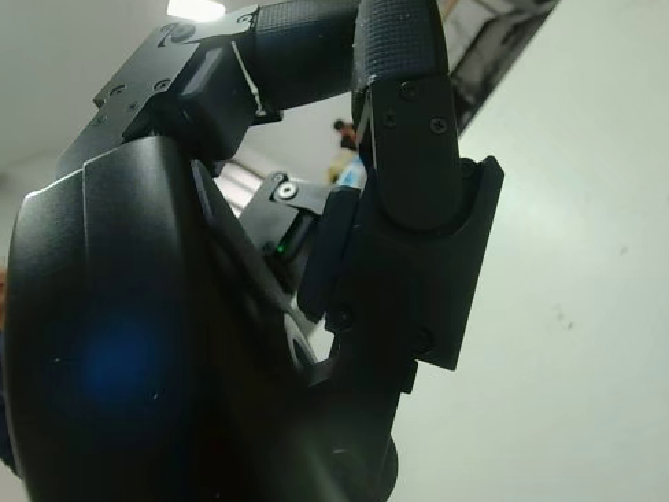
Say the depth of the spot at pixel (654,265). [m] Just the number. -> 0.176
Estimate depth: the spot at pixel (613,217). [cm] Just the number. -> 21.7
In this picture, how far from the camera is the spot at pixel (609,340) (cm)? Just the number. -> 17.8
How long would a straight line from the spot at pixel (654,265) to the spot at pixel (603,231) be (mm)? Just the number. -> 46
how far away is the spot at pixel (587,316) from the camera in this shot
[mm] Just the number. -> 197
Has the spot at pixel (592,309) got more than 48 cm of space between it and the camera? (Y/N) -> N.
